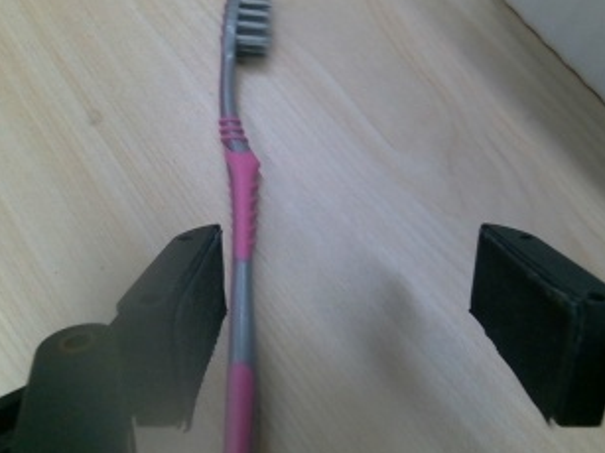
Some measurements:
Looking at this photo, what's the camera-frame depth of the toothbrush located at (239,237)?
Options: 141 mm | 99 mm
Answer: 141 mm
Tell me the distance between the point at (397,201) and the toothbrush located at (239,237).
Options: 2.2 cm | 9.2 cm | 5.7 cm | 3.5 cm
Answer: 5.7 cm
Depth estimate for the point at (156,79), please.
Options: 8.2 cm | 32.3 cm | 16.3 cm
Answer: 16.3 cm
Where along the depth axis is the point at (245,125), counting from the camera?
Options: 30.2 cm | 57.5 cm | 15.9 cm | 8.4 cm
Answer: 15.9 cm
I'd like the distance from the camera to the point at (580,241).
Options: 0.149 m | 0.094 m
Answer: 0.149 m
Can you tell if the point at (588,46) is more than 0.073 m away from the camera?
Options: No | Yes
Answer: Yes
